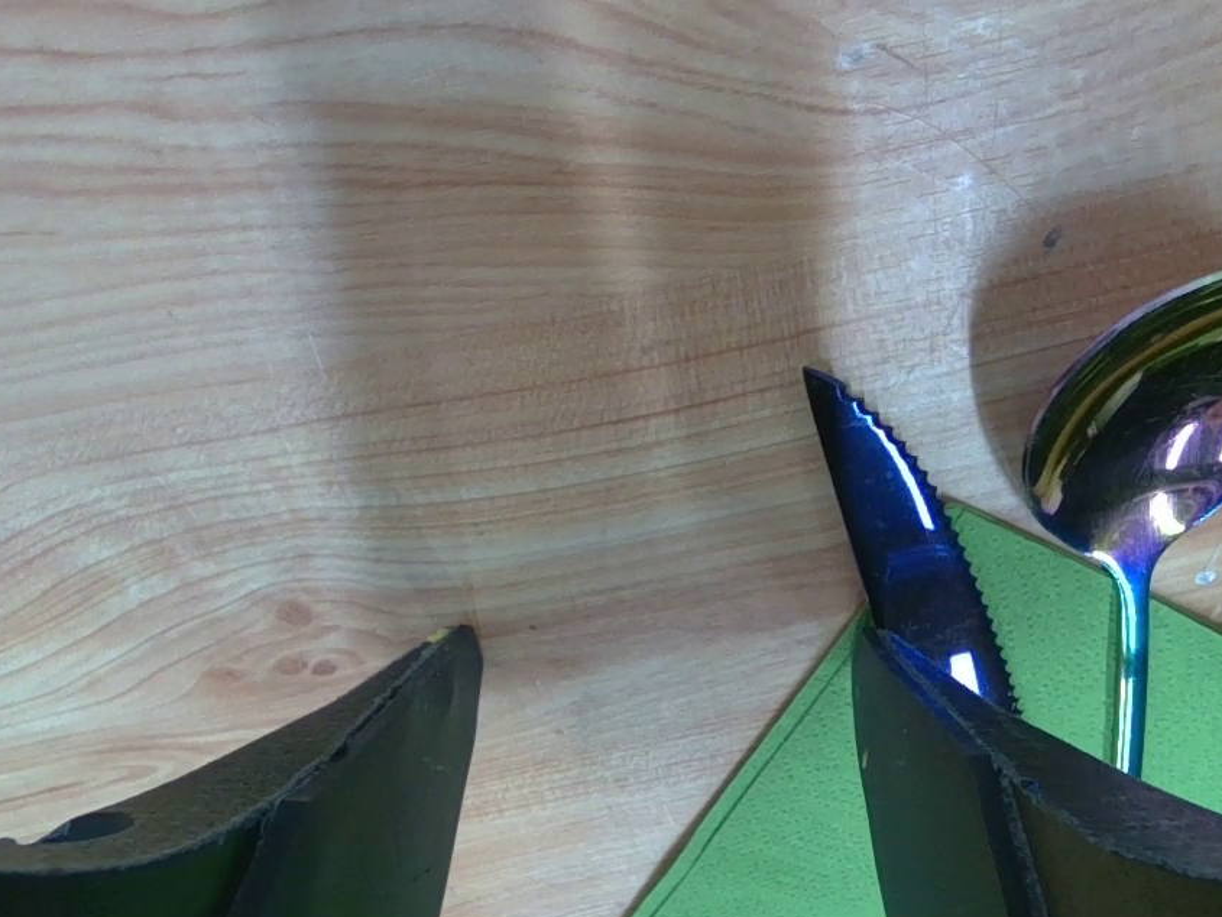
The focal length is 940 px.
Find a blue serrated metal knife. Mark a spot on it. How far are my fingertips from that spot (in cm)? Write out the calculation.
Where the fingertips would meet: at (665, 649), depth: about 14.9 cm
Blue serrated metal knife: at (904, 544), depth: about 14.2 cm
Forward = object depth - fingertip depth = 14.2 - 14.9 = -0.7 cm
Right of the fingertips: about 3.6 cm
Down from the fingertips: about -1.7 cm
Total distance = sqrt(forward^2 + right^2 + down^2) = sqrt((-0.7)^2 + 3.6^2 + (-1.7)^2) = 4.0 cm
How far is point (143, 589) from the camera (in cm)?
14.5
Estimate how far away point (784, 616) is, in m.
0.152
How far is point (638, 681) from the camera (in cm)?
15.8
